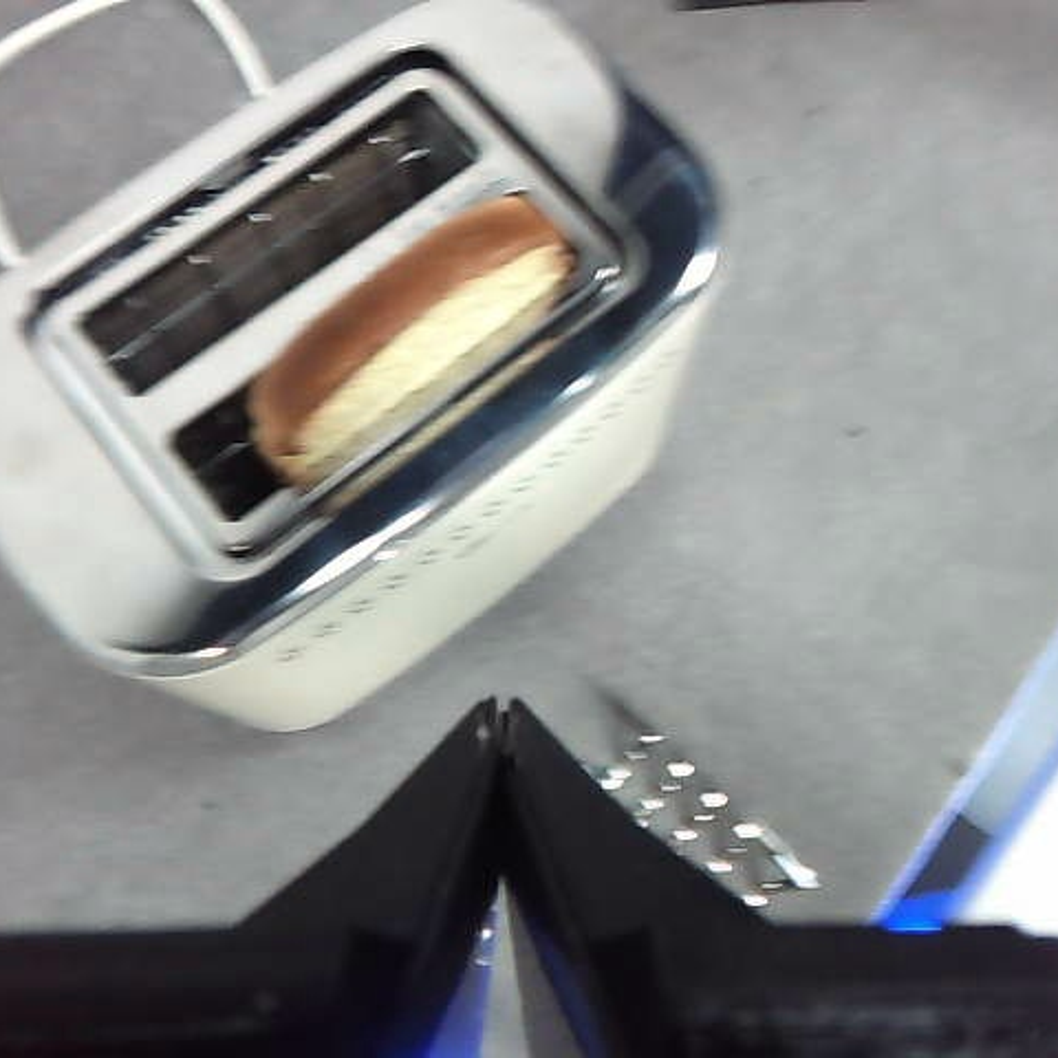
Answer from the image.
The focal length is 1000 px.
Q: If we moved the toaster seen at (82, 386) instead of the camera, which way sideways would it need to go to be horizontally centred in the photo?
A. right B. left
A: A
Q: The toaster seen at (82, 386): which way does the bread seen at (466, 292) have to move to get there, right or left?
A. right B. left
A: B
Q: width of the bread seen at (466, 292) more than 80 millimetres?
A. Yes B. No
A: B
